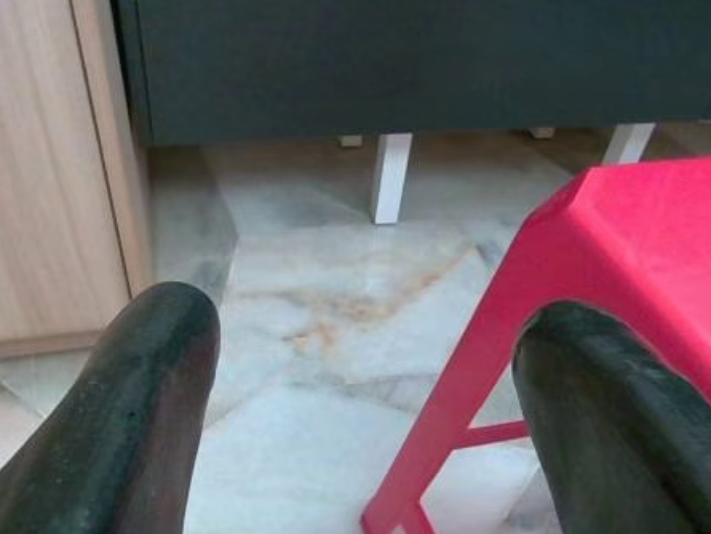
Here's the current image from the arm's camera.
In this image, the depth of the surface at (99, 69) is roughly 54.0cm.
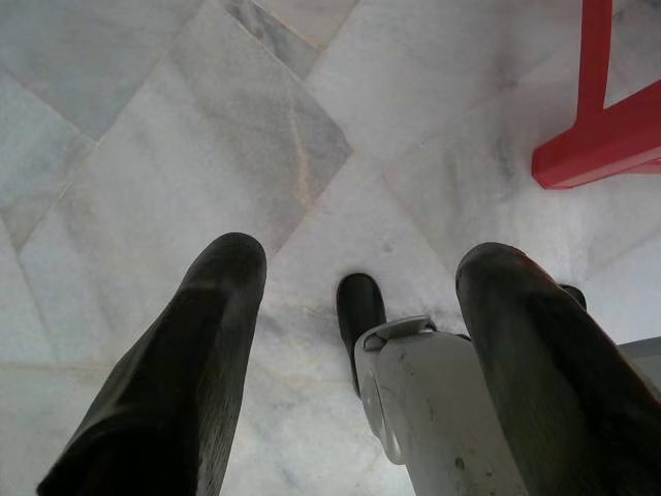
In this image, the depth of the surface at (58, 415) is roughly 67.2cm.
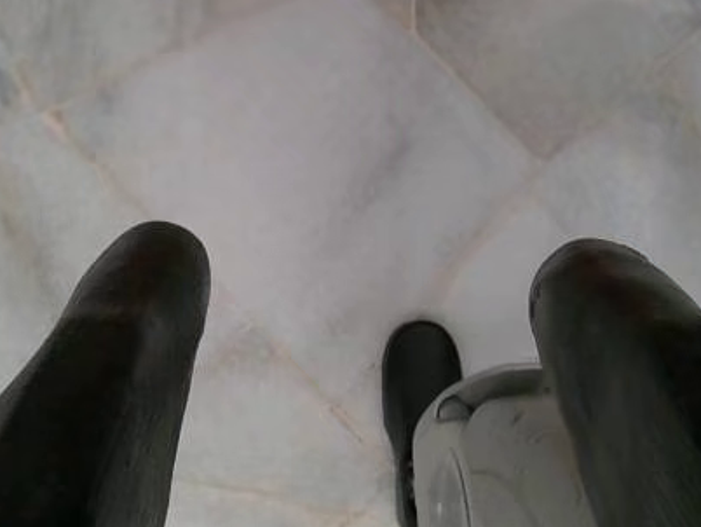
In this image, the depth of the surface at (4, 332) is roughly 64.8cm.
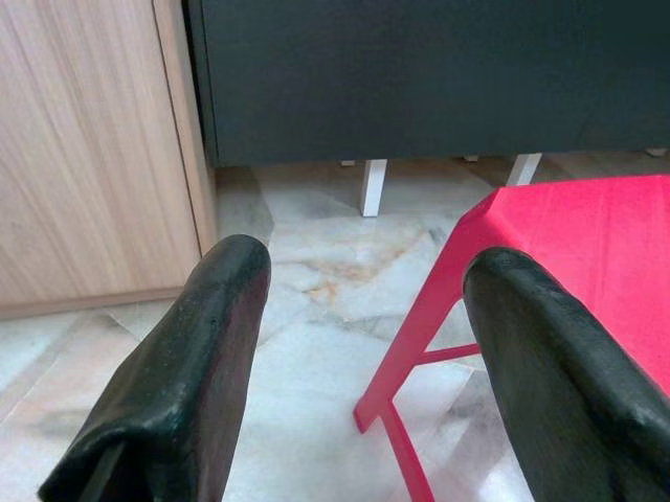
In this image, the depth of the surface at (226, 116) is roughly 72.3cm.
